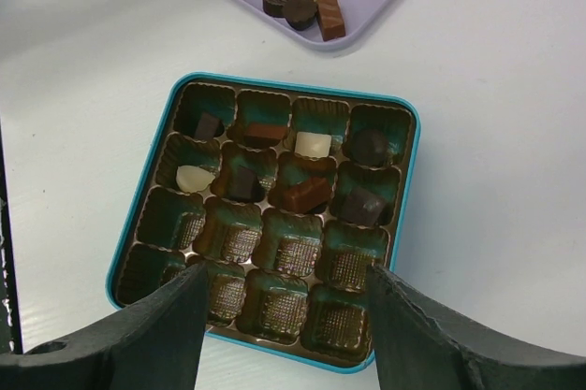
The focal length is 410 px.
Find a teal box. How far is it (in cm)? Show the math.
Position in the image: (285, 257)
Opposite edges: (138, 183), (399, 242)
Span in pixels = sqrt((399 - 138)**2 + (242 - 183)**2) = 268 px
Actual span ~ 18.3 cm
Distance from the camera = focal length * actual span / span in pixels = 410 * 18.3 / 268 = 28.0 cm
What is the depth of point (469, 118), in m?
0.323
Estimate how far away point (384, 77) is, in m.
0.343
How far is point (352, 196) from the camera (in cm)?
27.9
